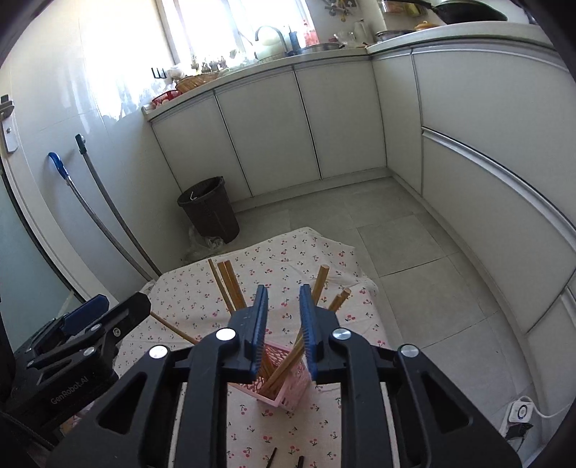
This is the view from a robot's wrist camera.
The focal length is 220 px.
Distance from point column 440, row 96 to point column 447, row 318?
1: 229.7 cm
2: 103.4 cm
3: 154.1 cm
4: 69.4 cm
4
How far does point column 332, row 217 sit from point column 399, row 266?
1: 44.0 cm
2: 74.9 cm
1
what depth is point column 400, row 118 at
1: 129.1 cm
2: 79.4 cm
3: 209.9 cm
2
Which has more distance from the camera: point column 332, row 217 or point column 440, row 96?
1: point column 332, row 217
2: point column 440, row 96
1
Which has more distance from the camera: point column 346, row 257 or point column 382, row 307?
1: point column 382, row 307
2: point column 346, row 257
1
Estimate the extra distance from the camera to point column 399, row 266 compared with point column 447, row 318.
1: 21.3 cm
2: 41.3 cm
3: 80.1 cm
1
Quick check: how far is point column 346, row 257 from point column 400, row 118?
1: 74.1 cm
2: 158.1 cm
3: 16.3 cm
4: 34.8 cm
1
